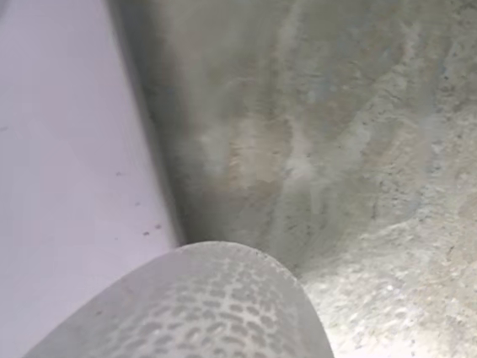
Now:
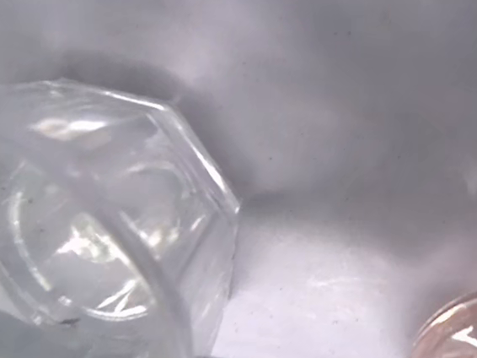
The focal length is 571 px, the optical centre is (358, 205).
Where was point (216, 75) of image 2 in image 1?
out of view
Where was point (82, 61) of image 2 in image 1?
out of view
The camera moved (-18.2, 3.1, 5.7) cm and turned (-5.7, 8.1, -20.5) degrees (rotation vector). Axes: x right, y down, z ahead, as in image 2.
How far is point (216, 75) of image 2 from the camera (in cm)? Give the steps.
Same point in image 1: out of view, so can't triangulate
Depth: about 12.5 cm
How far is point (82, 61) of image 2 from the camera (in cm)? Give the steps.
Same point in image 1: out of view, so can't triangulate
Depth: about 12.6 cm
